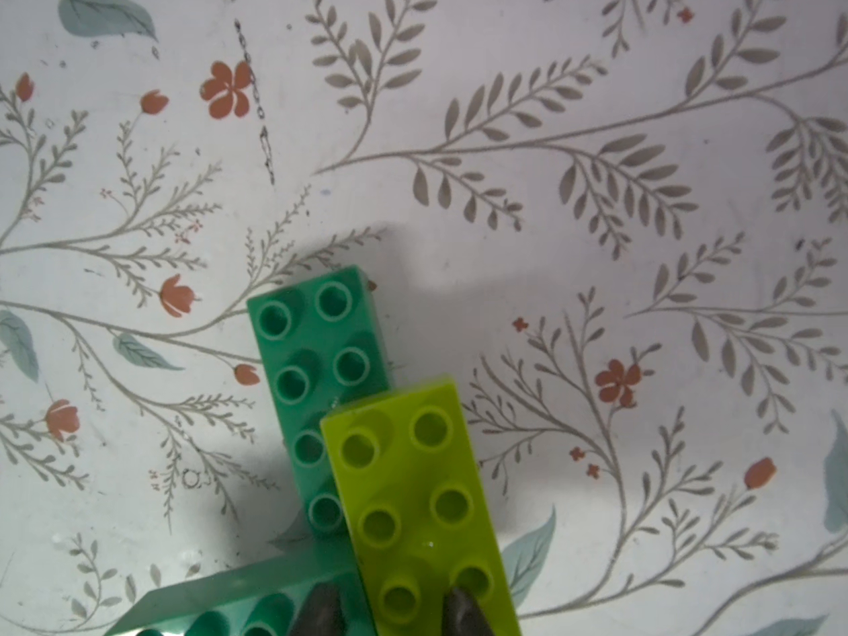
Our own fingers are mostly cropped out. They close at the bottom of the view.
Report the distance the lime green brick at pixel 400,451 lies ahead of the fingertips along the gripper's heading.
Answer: about 1.7 centimetres
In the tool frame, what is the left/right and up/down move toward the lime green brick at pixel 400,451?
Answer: right by 0.1 centimetres, then up by 2.7 centimetres
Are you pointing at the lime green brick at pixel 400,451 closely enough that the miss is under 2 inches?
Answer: yes
